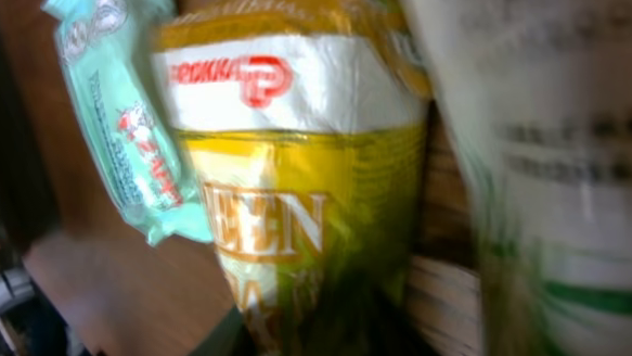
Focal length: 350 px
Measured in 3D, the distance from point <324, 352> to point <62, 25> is 17 centimetres.
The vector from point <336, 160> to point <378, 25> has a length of 3 centimetres.
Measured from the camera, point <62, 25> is 15 centimetres away.
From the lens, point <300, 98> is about 7 centimetres away.
